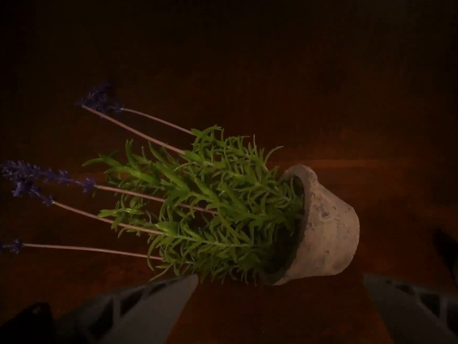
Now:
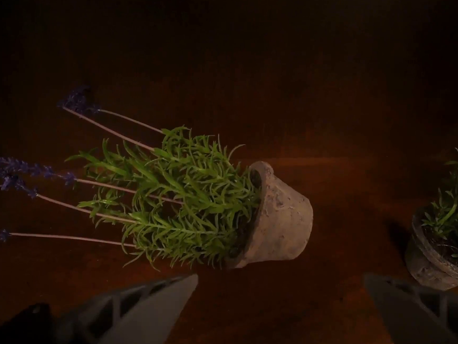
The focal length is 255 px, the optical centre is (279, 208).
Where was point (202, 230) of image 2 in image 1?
[236, 243]
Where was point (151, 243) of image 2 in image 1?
[179, 256]
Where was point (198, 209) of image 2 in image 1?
[234, 220]
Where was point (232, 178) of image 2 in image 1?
[272, 185]
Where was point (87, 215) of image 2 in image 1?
[108, 225]
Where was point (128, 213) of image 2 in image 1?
[154, 223]
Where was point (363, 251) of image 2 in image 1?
[409, 264]
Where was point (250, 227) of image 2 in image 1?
[292, 242]
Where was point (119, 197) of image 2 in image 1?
[144, 205]
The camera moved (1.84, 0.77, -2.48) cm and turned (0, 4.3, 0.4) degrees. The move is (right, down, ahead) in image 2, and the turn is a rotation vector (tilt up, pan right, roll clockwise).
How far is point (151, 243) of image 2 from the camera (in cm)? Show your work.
Match in image 1: (179, 256)
Lens distortion: small
Without the rotation = (179, 256) rotated by (0, -4.3, -0.4) degrees = (157, 258)
Shift in y = 258 - 243 = 15 px
Pixels from centre = 258 - 208 = 50 px
Depth = (focal length * move down - pixels from centre * move ahead) / shift = (255 * 0.77 - 50 * (-2.48)) / 15 = (196.35 - (-124)) / 15 = 320.35 / 15 = 21.4 cm
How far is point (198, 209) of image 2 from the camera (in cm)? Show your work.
Match in image 1: (234, 220)
Lens distortion: small
Without the rotation = (234, 220) rotated by (0, -4.3, -0.4) degrees = (214, 221)
Shift in x = 214 - 198 = 16 px
Pixels from centre = 214 - 279 = -65 px
Depth = (focal length * move right - pixels from centre * move ahead) / shift = (255 * 1.84 - (-65) * (-2.48)) / 16 = (469.2 - 161.2) / 16 = 308 / 16 = 19.2 cm
